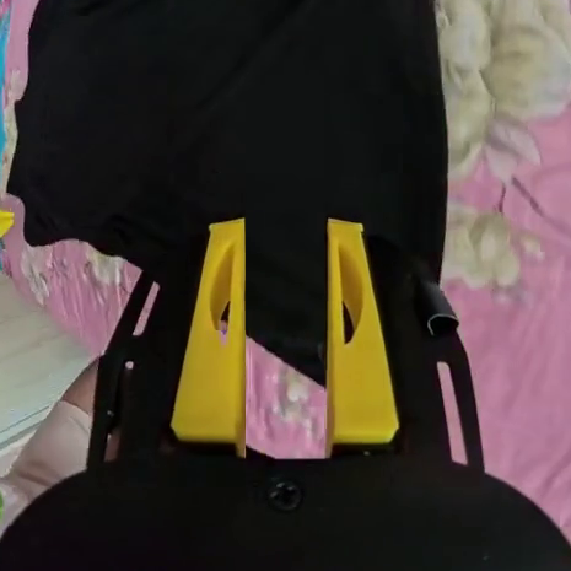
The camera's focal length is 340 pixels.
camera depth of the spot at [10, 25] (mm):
401
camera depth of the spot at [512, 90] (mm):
151
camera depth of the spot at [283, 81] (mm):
216
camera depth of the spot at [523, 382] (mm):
202
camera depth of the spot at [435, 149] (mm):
184
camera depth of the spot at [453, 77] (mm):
166
